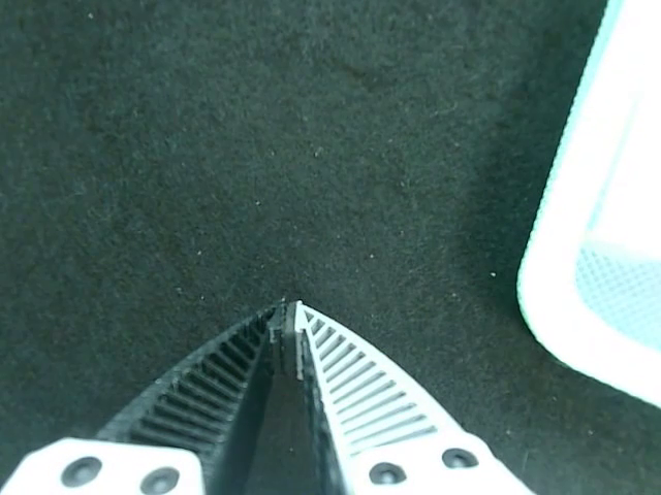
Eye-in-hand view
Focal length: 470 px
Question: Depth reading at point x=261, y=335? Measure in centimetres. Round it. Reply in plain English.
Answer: That's 12 cm.

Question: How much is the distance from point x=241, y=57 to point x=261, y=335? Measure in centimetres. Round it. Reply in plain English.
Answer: Around 9 cm, point to point.

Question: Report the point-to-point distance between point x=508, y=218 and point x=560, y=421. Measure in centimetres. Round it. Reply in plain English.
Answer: That's roughly 7 cm.

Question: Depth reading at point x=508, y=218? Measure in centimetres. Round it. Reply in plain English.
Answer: The depth is 15 cm.

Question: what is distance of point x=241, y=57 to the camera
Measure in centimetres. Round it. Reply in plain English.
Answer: Somewhere near 16 cm.

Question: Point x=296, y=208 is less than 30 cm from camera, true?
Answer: yes

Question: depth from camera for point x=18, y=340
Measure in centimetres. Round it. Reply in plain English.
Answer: The depth is 18 cm.

